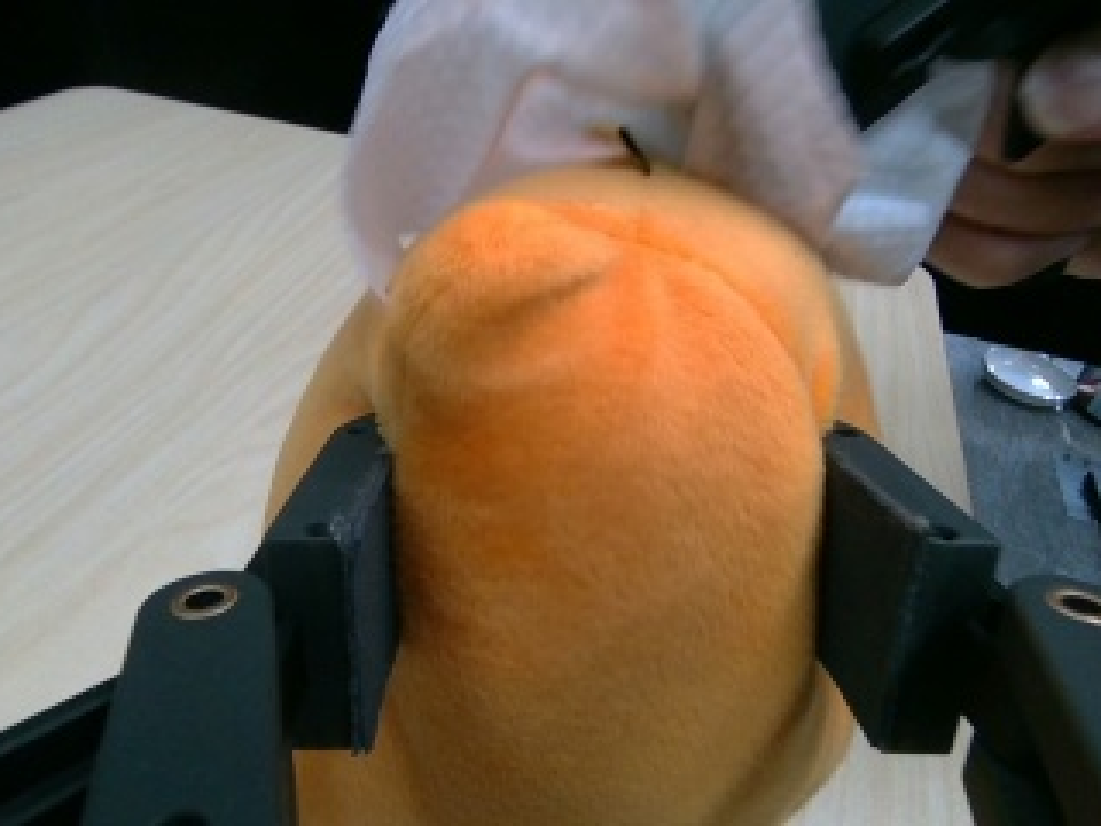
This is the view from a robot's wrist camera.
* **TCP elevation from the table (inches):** 4.3
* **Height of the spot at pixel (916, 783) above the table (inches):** 0.0
